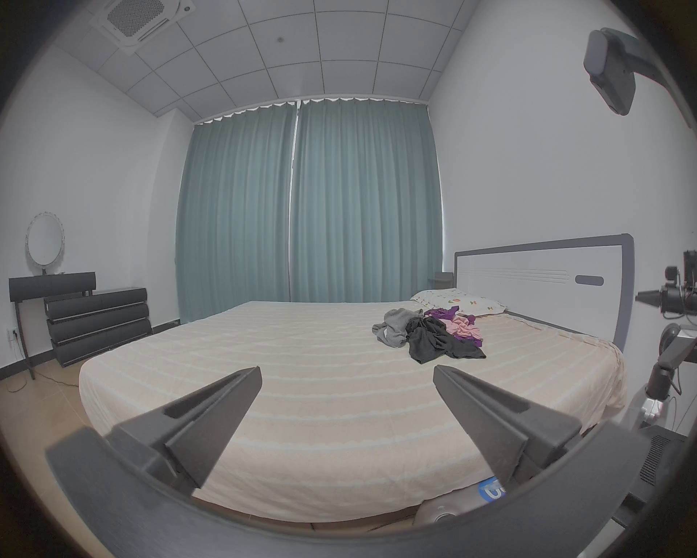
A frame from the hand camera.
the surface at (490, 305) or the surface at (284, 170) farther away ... The surface at (284, 170)
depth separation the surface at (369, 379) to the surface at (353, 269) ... 1.49m
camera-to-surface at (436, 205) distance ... 1.95m
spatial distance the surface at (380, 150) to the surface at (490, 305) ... 1.94m
